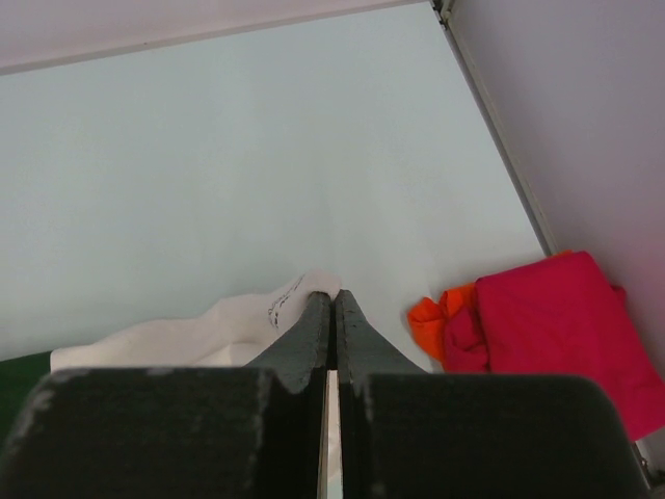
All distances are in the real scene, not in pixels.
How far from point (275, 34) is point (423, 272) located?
405mm

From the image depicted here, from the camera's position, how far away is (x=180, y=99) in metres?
0.544

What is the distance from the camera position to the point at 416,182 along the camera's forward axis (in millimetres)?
525

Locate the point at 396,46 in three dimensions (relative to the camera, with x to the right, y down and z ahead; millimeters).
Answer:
(87, -304, 596)

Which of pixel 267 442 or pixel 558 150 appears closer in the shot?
pixel 267 442

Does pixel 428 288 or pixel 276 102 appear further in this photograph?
pixel 276 102

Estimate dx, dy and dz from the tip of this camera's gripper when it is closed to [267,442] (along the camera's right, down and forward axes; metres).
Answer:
(-0.005, 0.001, -0.112)

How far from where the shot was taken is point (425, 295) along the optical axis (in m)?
0.480

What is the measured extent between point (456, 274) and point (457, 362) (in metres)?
0.116

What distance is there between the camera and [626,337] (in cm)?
43.4

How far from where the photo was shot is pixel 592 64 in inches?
16.90

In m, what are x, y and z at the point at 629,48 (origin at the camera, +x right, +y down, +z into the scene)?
(0.280, -0.196, 0.386)

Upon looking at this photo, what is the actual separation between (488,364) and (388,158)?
0.918ft

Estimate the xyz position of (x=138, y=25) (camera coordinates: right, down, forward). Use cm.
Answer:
(-27.6, -31.5, 55.9)

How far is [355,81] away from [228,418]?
595 mm

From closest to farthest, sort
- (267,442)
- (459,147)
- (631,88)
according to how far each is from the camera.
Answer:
(267,442)
(631,88)
(459,147)

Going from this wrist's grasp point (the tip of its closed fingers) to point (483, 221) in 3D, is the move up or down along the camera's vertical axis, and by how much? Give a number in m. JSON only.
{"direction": "up", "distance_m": 0.055}

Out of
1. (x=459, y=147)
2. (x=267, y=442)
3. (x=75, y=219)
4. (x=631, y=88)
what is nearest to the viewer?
(x=267, y=442)

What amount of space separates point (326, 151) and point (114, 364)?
1.143ft

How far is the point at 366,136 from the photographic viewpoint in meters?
0.542

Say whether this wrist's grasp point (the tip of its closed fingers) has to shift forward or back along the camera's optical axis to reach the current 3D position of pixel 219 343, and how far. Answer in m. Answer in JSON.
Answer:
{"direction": "forward", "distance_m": 0.291}

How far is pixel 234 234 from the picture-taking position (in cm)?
48.7

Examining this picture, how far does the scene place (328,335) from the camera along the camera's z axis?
10.2 cm

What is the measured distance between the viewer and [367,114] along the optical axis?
21.76 inches

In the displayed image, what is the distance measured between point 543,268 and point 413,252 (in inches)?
5.80

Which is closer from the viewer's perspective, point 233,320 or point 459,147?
point 233,320

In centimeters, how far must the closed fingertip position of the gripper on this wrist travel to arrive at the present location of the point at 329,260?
33.5
